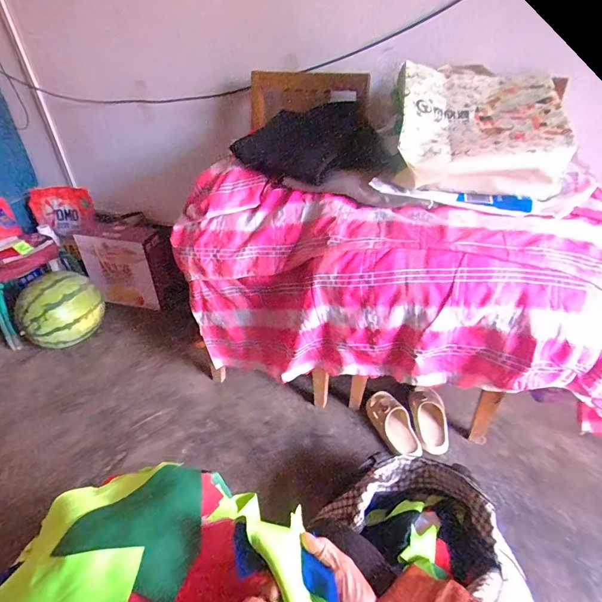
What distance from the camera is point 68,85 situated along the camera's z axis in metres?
1.417

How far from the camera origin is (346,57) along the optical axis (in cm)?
106.2

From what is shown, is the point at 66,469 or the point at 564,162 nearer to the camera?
the point at 564,162

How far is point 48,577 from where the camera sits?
0.401 meters

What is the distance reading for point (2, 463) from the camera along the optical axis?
1.024m

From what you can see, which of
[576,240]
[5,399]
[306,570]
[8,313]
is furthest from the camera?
[8,313]

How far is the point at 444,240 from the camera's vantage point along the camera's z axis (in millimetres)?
730

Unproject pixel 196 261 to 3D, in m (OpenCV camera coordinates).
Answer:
(-0.263, -0.099, 0.971)

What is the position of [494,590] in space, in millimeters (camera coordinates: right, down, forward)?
(326, 486, 646)

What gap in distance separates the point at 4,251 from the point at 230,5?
1095 millimetres

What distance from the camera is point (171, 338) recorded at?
4.367ft

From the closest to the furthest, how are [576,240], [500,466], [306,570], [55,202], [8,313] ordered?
1. [306,570]
2. [576,240]
3. [500,466]
4. [8,313]
5. [55,202]

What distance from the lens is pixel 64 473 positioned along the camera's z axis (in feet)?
3.287

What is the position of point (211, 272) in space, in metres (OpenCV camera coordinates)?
(-0.225, -0.071, 0.967)

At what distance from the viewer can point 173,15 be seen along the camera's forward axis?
4.044 feet

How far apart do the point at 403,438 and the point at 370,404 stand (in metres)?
0.129

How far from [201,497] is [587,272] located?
0.752m

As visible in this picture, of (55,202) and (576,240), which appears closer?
(576,240)

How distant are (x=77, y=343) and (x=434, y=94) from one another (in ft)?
4.304

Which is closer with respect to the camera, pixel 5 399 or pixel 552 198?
pixel 552 198

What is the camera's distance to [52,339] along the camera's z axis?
1.249 meters

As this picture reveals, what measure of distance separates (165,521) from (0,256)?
1282 millimetres

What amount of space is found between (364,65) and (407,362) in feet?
2.534
